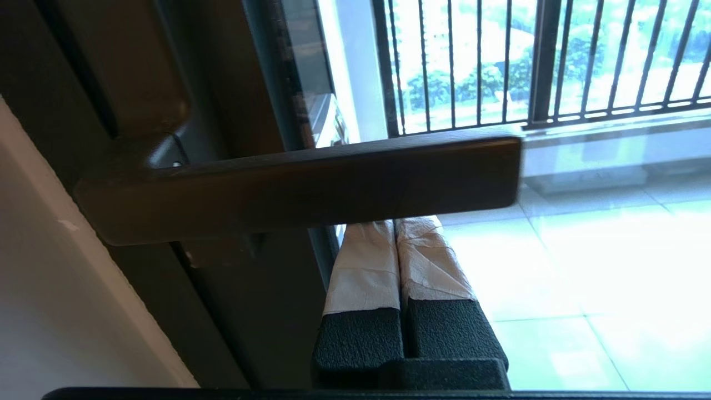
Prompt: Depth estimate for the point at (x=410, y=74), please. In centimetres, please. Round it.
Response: Approximately 187 centimetres

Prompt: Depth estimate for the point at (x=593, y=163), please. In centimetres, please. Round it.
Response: Approximately 188 centimetres

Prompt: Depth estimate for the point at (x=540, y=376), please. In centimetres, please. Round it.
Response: Approximately 110 centimetres

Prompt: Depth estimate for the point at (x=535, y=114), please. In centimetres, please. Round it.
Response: Approximately 193 centimetres

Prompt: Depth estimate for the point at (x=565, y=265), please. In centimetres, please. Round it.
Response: Approximately 146 centimetres

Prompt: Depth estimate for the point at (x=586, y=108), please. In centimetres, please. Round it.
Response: Approximately 188 centimetres

